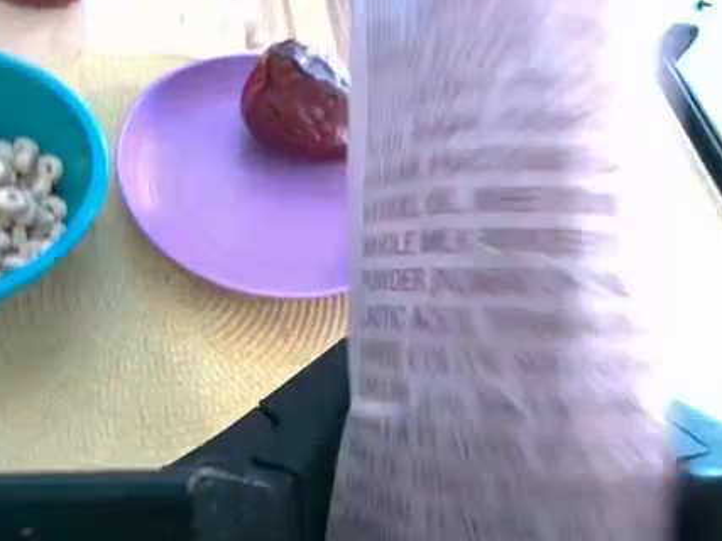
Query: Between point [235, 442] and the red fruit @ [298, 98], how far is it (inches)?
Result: 12.1
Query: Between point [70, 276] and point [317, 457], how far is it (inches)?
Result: 11.7
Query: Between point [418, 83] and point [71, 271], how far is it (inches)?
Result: 11.8
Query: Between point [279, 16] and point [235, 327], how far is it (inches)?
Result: 11.5
